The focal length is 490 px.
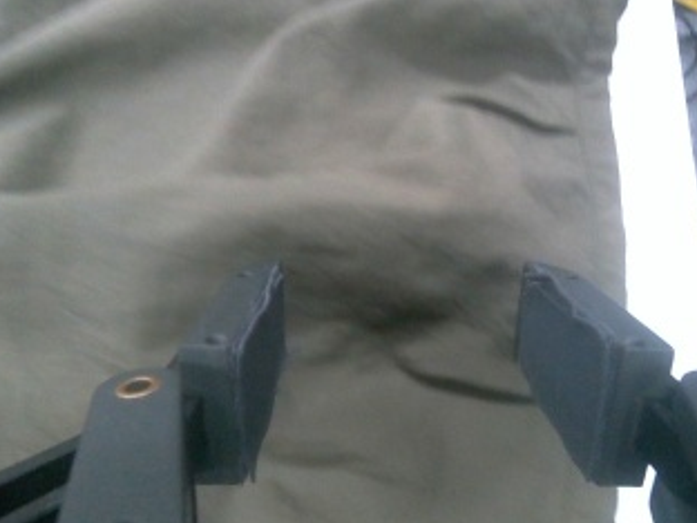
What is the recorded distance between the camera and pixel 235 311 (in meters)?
0.079

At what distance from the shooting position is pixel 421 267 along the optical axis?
0.151 metres

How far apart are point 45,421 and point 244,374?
92 mm

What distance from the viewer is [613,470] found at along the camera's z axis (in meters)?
0.072

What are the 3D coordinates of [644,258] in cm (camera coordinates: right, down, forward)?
(9.7, -0.1, 15.7)

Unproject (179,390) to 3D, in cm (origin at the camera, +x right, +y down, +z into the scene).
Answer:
(-2.3, 1.7, 6.6)

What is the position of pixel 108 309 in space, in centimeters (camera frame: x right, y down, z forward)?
(-7.0, 1.4, 14.3)

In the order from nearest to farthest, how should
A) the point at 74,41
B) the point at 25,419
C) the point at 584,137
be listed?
the point at 25,419, the point at 584,137, the point at 74,41

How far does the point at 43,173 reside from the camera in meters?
0.188

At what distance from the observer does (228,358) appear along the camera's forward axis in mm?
68

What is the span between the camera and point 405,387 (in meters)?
0.146

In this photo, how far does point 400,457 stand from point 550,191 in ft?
0.333

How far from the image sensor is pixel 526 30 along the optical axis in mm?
184

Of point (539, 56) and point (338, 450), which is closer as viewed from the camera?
point (338, 450)

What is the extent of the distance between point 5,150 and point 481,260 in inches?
7.36

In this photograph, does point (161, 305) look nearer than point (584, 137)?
Yes

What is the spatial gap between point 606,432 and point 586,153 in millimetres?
130

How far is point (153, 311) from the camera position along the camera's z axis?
14.5 cm

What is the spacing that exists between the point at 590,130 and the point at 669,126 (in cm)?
2.8

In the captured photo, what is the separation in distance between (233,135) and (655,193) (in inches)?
6.02

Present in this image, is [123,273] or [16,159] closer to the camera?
[123,273]

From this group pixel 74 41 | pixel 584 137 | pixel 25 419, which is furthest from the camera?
pixel 74 41

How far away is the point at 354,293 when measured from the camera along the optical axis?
14.7 cm
